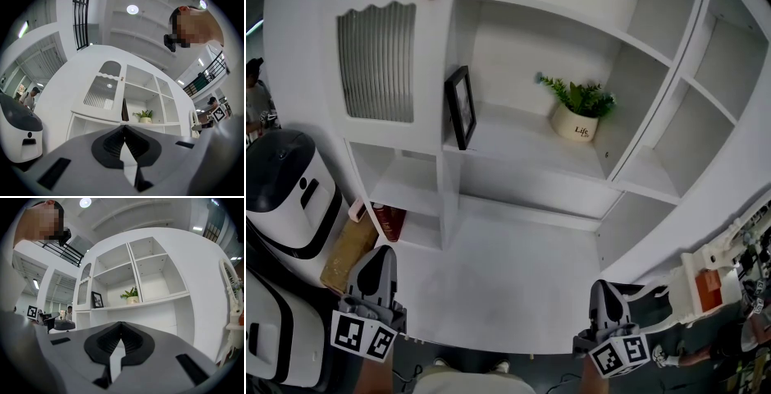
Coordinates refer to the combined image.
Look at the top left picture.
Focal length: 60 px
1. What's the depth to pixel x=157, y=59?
Roughly 323.5cm from the viewpoint.
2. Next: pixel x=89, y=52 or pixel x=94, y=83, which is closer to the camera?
It's pixel x=94, y=83.
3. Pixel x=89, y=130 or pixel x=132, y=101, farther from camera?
That's pixel x=132, y=101.
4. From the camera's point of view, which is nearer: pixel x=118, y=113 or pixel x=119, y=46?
Pixel x=118, y=113 is closer to the camera.
